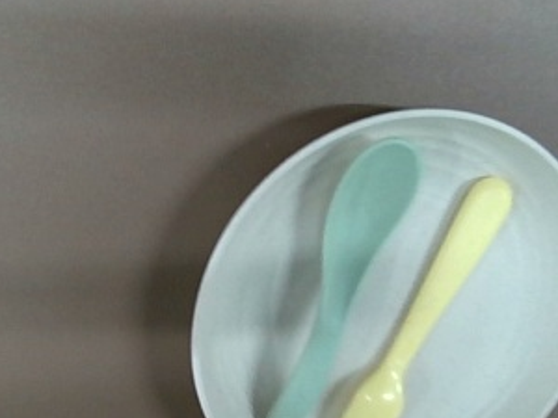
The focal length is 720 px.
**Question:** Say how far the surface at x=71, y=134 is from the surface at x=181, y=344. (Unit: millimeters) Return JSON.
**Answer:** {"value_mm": 107}

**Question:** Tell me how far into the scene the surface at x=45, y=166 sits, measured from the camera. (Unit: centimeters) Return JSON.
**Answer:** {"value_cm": 29.3}

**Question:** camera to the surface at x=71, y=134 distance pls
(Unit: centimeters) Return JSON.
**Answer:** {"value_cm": 29.3}

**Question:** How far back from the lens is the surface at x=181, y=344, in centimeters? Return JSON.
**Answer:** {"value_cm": 33.0}

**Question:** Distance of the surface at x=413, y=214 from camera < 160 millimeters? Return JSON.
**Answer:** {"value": false}

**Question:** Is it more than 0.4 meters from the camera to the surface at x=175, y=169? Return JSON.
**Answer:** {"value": false}

